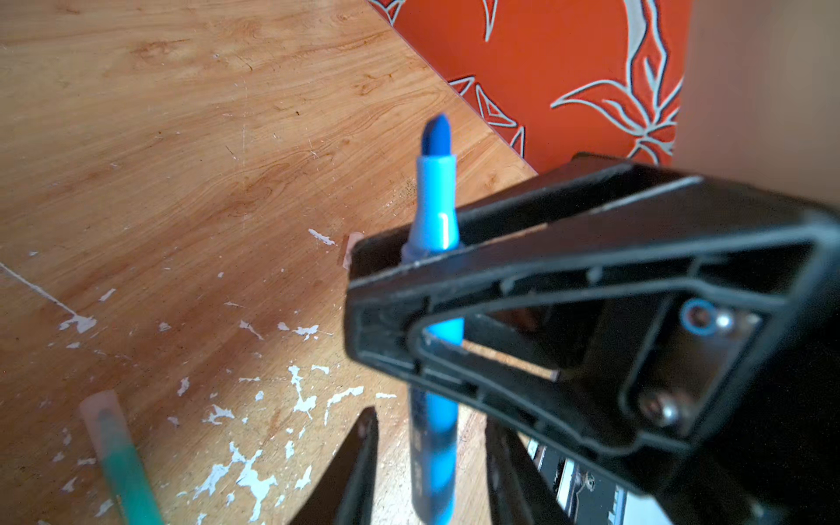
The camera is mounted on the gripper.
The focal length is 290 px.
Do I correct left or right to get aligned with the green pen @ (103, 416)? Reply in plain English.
Relative to the end effector, the green pen falls on the left.
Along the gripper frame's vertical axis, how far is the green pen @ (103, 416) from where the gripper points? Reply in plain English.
In the end effector's frame, the vertical correction needed to align with the green pen @ (103, 416) is 79 millimeters down.
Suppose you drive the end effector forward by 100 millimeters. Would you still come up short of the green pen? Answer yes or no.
no
